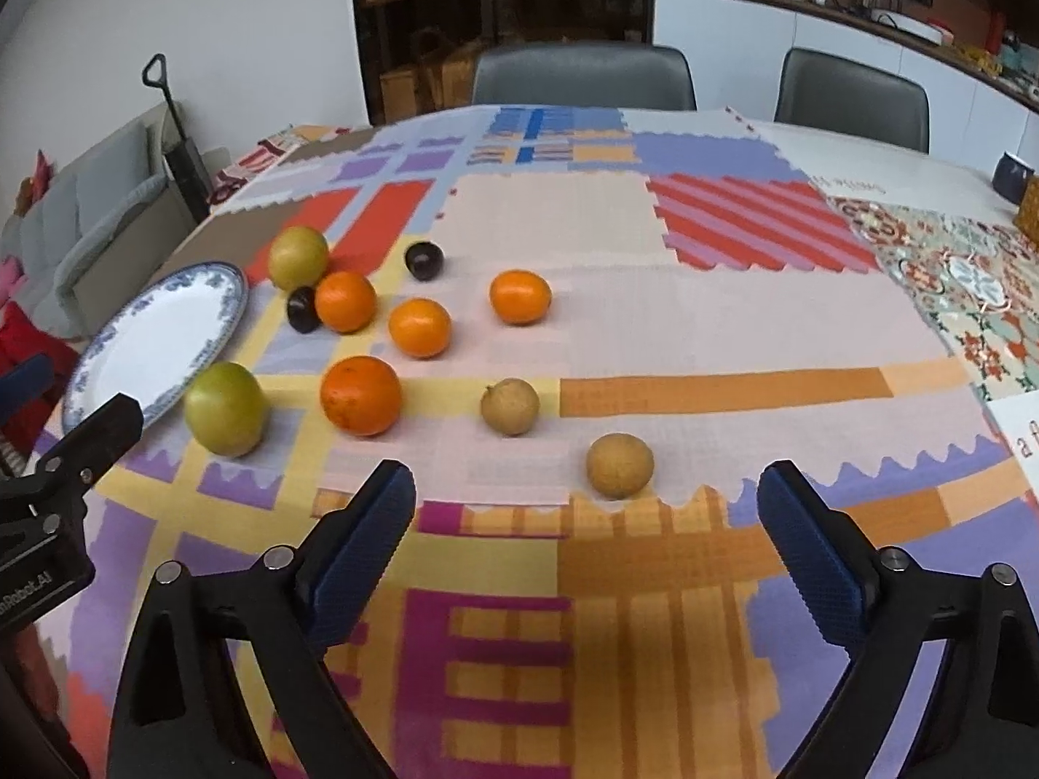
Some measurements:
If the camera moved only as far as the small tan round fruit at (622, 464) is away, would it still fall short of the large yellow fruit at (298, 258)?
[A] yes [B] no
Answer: [A] yes
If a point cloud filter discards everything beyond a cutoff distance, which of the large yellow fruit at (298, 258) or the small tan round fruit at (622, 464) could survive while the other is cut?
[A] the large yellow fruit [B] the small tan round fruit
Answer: [B] the small tan round fruit
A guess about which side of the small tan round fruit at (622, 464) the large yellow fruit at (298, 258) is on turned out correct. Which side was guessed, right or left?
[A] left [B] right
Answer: [A] left
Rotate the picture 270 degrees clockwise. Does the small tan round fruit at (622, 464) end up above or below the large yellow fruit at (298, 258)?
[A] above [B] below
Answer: [A] above
